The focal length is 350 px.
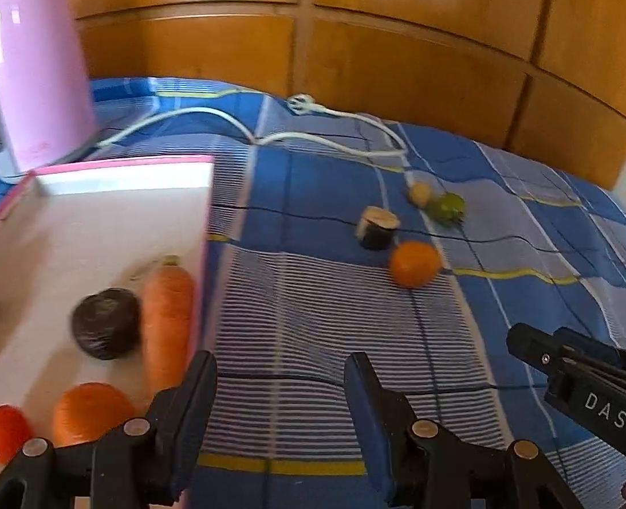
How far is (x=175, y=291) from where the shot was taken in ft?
0.555

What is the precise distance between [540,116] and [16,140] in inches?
30.24

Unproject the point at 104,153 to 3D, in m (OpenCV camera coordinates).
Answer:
(-0.220, -0.111, 0.318)

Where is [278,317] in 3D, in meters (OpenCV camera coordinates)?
(-0.021, 0.037, 0.207)

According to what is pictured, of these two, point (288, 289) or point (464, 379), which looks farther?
point (288, 289)

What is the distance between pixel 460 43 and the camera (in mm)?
434

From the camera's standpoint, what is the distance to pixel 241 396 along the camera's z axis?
16.4 centimetres

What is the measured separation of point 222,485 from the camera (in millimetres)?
127

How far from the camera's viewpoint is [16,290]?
0.179m

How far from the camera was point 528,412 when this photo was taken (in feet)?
0.570

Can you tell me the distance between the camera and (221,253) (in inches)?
9.40

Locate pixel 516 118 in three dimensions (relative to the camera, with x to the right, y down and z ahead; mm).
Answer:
(362, -239, 512)

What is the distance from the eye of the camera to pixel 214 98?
452mm

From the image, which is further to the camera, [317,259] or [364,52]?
[364,52]

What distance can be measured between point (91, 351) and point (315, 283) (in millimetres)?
146

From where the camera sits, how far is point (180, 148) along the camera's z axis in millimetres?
326

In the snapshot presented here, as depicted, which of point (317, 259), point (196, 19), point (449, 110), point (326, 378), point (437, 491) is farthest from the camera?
point (449, 110)

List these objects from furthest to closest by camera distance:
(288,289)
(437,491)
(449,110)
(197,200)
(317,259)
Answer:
(449,110), (197,200), (317,259), (288,289), (437,491)

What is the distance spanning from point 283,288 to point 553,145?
62.5 cm

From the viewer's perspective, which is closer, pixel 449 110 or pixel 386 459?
pixel 386 459

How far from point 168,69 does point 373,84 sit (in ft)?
0.997

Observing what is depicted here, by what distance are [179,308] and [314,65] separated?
426mm

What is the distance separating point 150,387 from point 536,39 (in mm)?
671
